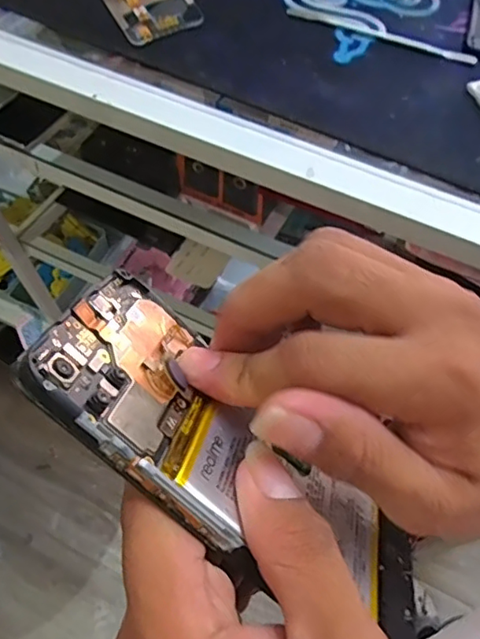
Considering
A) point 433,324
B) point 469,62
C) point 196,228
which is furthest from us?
point 196,228

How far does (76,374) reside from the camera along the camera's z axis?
156 millimetres

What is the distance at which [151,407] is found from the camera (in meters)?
0.170

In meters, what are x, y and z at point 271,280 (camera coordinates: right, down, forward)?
(0.010, -0.012, 0.177)

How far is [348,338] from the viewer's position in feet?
0.553

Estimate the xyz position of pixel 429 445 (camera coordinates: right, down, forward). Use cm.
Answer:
(5.9, 3.9, 17.4)

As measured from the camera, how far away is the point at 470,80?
470mm

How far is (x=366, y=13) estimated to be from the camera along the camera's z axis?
1.693 ft

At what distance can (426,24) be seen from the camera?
0.508 m

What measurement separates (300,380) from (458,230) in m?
0.291

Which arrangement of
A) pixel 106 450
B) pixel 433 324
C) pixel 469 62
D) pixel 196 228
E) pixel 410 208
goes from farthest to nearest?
pixel 196 228 → pixel 469 62 → pixel 410 208 → pixel 433 324 → pixel 106 450

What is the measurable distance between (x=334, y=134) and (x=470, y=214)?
0.391ft

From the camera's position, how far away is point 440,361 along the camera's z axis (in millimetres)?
165

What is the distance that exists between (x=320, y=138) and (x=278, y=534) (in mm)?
360

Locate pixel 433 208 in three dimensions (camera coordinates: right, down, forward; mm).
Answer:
(141, -80, 420)

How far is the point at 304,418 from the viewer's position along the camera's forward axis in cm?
16.2

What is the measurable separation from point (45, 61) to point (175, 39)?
113 mm

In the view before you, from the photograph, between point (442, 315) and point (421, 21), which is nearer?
point (442, 315)

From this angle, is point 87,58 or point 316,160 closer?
point 316,160

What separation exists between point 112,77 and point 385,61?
227 millimetres

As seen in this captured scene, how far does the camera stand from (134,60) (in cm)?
49.5

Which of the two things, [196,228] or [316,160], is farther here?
[196,228]

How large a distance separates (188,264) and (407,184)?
0.528m
